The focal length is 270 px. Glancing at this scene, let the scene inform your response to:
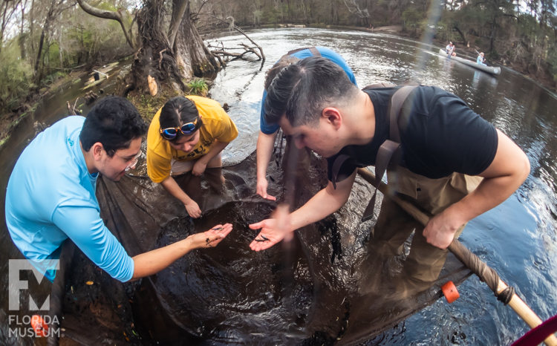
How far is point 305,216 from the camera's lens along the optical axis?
2.15m

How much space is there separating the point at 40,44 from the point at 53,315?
36.7 ft

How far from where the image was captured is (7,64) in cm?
773

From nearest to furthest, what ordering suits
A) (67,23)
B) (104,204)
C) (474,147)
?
(474,147)
(104,204)
(67,23)

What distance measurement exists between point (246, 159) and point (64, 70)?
12.1 metres

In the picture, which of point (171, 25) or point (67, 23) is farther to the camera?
point (67, 23)

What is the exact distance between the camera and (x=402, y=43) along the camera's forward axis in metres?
17.6

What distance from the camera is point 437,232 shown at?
5.63ft

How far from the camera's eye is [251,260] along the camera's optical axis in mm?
2928

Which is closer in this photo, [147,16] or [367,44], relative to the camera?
[147,16]

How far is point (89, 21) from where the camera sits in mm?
12445

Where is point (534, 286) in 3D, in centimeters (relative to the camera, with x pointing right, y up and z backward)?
(298, -133, -316)

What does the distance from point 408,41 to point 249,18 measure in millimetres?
14730

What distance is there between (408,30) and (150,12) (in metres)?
19.9

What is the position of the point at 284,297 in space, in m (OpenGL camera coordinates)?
(0.06, -1.17, -2.56)

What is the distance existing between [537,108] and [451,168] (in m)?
11.7

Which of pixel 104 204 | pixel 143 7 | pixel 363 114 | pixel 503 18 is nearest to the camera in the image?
pixel 363 114

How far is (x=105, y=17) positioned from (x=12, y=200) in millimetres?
8235

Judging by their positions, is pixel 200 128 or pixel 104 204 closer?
pixel 104 204

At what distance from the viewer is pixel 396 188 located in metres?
2.03

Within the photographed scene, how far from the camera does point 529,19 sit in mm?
13688

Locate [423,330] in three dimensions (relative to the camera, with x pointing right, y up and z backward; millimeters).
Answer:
(1344, -1454, -2518)

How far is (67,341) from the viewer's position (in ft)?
6.35
